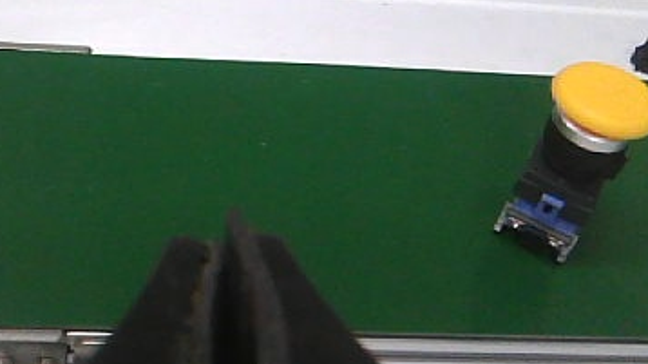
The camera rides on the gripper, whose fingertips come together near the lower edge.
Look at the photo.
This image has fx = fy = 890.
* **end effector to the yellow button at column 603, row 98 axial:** 21.6 cm
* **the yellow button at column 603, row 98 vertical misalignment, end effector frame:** 4.8 cm down
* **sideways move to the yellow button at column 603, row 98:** 14.7 cm right
